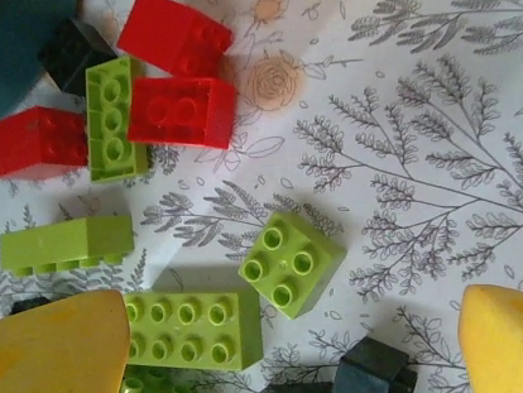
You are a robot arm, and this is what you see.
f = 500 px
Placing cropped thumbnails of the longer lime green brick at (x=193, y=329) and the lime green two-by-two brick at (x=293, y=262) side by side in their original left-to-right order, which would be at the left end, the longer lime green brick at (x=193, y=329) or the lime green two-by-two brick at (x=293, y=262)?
the longer lime green brick
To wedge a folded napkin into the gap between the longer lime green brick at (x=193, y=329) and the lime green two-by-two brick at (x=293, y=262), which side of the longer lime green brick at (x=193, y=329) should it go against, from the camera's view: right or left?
right
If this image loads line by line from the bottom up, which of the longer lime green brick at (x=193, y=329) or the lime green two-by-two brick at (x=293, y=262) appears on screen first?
the longer lime green brick
